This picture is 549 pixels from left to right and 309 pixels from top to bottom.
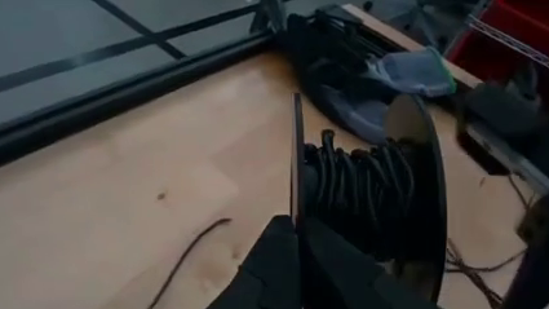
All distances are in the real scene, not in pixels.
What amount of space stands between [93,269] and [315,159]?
18.6 cm

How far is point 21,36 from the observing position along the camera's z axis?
5.361 feet

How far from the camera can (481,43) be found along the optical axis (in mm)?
1710

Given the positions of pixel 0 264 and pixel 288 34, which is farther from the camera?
pixel 288 34

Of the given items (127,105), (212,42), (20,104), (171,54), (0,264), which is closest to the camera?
(0,264)

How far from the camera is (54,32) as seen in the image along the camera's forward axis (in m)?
1.72

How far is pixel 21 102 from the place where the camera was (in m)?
1.38

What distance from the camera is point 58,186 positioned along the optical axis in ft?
0.95

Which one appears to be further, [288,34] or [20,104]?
[20,104]

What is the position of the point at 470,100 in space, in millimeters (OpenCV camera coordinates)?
(93, -26, 200)

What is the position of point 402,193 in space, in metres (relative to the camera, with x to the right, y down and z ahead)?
(0.040, 0.012, 0.131)

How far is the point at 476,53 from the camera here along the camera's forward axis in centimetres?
173.8

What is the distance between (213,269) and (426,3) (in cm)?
307.6

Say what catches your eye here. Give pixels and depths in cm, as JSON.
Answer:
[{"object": "puck", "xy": [371, 193], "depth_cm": 13.1}]

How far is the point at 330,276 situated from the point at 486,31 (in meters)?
1.84

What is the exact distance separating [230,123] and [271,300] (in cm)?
34.9

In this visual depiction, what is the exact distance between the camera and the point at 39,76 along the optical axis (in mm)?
1498

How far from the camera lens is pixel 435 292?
0.11 metres
